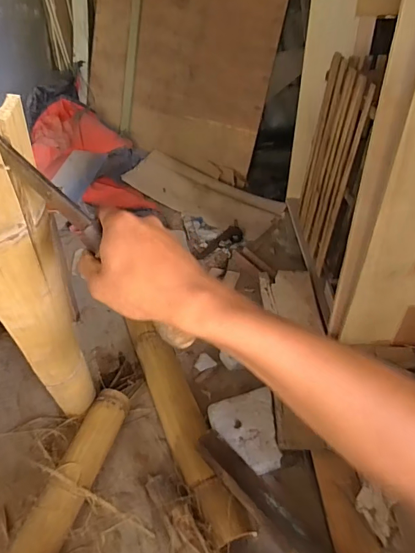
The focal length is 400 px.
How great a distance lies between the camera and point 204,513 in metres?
0.933

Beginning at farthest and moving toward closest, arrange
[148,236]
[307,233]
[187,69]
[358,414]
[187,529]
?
[187,69], [307,233], [187,529], [148,236], [358,414]

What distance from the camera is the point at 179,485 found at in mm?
979

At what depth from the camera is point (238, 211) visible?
2052 mm

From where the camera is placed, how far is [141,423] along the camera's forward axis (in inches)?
45.46

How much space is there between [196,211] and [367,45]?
1.035 metres

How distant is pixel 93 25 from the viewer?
227.2 cm

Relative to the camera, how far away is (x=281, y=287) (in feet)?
4.682

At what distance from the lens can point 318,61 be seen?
1555mm

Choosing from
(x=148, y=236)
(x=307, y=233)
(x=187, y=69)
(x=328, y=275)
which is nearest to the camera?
(x=148, y=236)

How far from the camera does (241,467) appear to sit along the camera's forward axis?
3.200ft

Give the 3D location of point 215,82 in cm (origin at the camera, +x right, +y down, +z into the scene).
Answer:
(3.9, -103.8, 210.1)

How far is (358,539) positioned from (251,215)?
55.04 inches

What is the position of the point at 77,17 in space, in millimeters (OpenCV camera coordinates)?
(-755, -1501, 2226)

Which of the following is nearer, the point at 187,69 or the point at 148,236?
the point at 148,236

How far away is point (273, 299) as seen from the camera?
140.4 cm

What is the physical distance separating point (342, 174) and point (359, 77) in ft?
0.944

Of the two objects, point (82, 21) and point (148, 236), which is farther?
point (82, 21)

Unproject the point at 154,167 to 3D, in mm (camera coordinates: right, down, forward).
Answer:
(-311, -644, 2311)

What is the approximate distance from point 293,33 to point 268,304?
1.321 meters

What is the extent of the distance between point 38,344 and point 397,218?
843 mm

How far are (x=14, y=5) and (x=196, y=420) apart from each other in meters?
2.317

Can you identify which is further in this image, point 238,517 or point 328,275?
point 328,275
